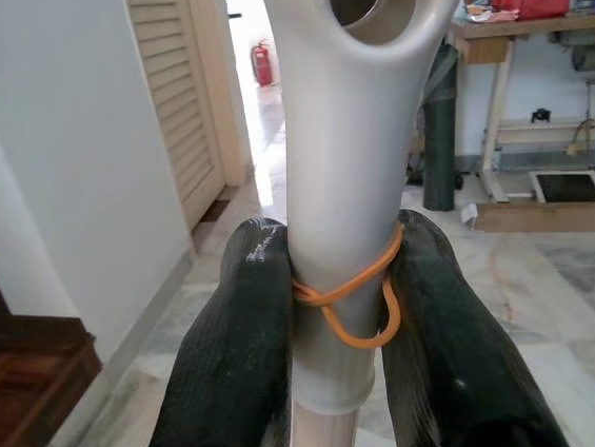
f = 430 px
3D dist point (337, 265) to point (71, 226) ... 997 mm
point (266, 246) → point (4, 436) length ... 986 mm
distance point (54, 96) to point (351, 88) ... 994 mm
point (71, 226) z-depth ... 937 mm
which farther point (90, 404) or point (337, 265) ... point (90, 404)
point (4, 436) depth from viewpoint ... 808 mm
